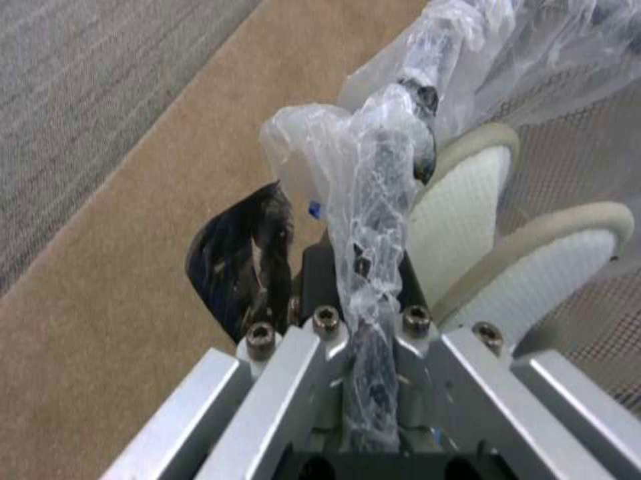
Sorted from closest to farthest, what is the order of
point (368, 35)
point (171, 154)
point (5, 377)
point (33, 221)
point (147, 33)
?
point (5, 377), point (33, 221), point (171, 154), point (147, 33), point (368, 35)

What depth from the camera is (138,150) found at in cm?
49.4

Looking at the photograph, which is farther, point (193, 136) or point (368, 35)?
point (368, 35)

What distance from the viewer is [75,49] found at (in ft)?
1.804

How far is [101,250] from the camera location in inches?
16.41

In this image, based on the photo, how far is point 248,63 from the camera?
2.120 feet

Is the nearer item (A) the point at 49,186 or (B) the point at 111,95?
(A) the point at 49,186

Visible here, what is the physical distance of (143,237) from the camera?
439 millimetres

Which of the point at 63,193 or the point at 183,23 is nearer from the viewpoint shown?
the point at 63,193

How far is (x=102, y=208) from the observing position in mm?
441

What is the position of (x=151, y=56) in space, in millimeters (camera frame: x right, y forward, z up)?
(-311, 589, 257)

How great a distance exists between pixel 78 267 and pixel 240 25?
1.621ft

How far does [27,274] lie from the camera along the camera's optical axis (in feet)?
1.254

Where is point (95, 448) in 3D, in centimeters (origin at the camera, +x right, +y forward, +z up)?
(-23.4, 33.1, -16.2)

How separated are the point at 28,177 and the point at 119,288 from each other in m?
0.188

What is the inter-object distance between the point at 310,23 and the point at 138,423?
0.706 m

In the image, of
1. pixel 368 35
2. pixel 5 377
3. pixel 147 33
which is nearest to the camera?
pixel 5 377

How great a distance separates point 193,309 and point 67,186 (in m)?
0.228

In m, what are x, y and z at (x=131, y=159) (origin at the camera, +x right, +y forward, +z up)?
(-0.286, 0.484, 0.093)

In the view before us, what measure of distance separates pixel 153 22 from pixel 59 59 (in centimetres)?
17.2

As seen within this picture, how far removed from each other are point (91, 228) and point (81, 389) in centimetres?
16.1

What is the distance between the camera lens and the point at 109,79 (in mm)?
543

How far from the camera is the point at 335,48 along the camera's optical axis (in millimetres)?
750
